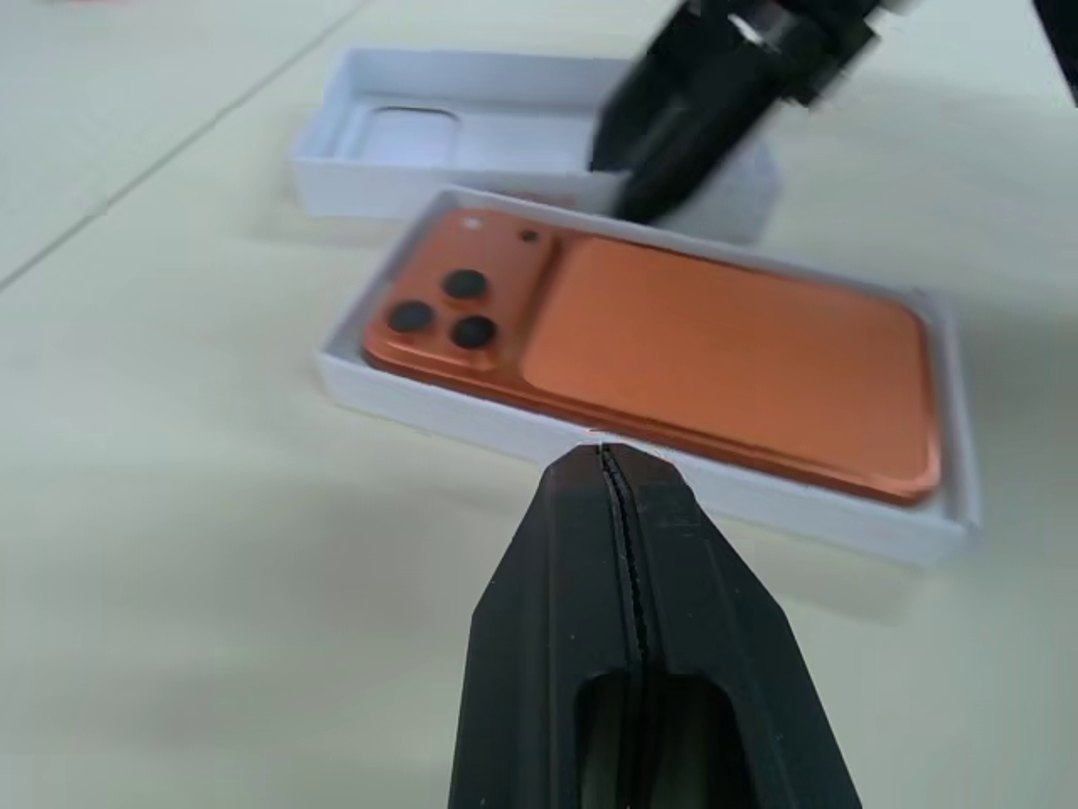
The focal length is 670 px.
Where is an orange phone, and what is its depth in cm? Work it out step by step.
Pixel: (469, 299)
Edges: (399, 278), (933, 412)
Size in the image = sqrt((933 - 399)^2 + (412 - 278)^2) = 551 px
True size ≈ 15.7 cm
Depth = focal length * true size / size in the image = 670 * 15.7 / 551 = 19.1 cm
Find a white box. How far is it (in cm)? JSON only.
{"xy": [829, 514], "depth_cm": 17.0}
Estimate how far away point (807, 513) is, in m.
0.171
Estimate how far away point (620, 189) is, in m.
0.236
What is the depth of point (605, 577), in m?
0.064
